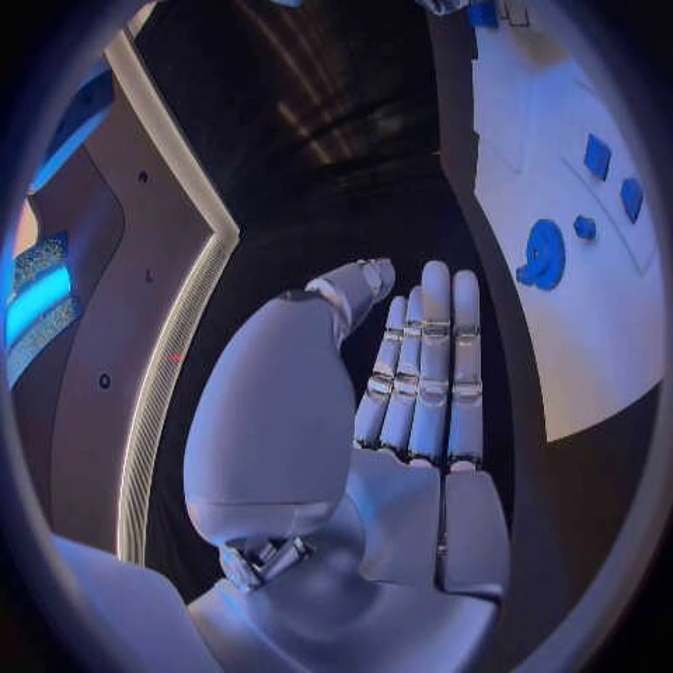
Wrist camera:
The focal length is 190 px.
Now find how far the spot at (181, 208) is from the spot at (211, 219). Report lengths in meters. Answer in a sentence.

The distance is about 0.29 meters.

Please compute the straight-line distance between the spot at (192, 234) and the spot at (198, 244). Report lengths in meters. Answer in a sentence.

I get 0.09 meters.

Under 2 meters from the camera, the spot at (192, 234)? Return a boolean.

True

the depth at the spot at (211, 219), in meters? Tell me briefly.

About 1.37 meters from the camera.

What's the depth to the spot at (181, 208), in meters? Tell me briefly.

Close to 1.13 meters.

